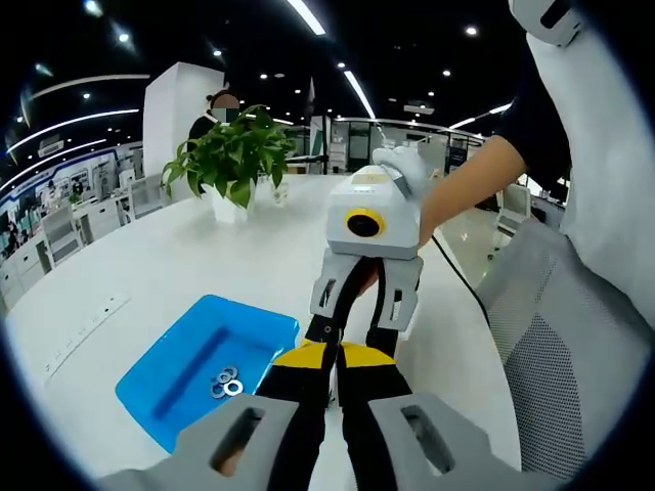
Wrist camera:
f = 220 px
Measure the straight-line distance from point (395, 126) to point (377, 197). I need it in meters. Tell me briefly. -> Looks like 6.07 m.
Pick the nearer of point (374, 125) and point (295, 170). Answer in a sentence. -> It's point (295, 170).
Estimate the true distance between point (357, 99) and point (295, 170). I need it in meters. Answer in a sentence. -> The distance is about 3.27 m.
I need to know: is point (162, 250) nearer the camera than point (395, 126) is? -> Yep
